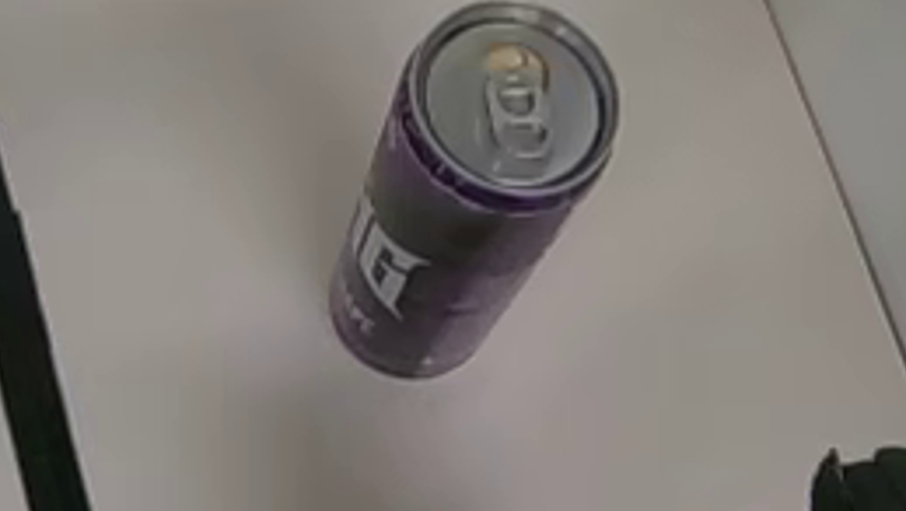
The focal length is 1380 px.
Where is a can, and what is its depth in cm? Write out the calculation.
Position in the image: (498, 127)
Endpoints: (372, 157), (560, 224)
Size in pixels = sqrt((560 - 372)^2 + (224 - 157)^2) = 200 px
Real size: about 5.4 cm
Distance = focal length * real size / size in pixels = 1380 * 5.4 / 200 = 37.3 cm
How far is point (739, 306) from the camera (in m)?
0.512
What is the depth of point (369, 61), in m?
0.510
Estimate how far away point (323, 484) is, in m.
0.463
